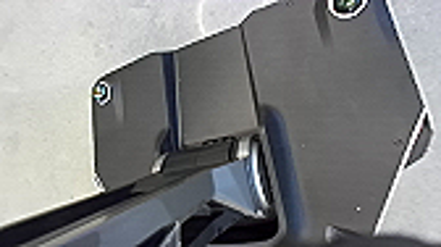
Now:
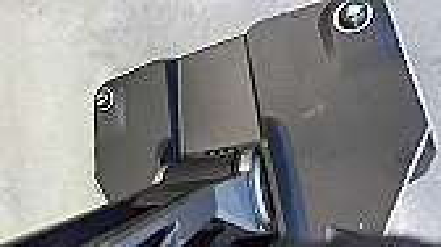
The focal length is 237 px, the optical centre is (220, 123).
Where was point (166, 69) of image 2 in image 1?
[163, 61]
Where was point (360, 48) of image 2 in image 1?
[356, 33]
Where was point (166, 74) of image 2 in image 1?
[163, 67]
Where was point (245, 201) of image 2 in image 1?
[242, 185]
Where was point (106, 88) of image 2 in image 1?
[103, 82]
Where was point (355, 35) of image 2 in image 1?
[350, 20]
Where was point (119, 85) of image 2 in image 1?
[116, 79]
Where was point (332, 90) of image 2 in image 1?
[328, 76]
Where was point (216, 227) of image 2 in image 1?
[214, 211]
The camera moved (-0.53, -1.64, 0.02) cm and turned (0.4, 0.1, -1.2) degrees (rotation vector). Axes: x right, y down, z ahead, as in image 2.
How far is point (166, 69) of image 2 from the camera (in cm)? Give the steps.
In image 1: (163, 61)
Lens distortion: small
Without the rotation = (163, 61) rotated by (-0.4, -0.1, 1.2) degrees = (164, 62)
Parallax in y = 62 − 69 = -7 px, too small to triangulate
Depth ≈ 53.4 cm
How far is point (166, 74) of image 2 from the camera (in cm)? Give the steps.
In image 1: (163, 67)
Lens distortion: small
Without the rotation = (163, 67) rotated by (-0.4, -0.1, 1.2) degrees = (164, 68)
Parallax in y = 68 − 74 = -6 px, too small to triangulate
Depth ≈ 53.0 cm
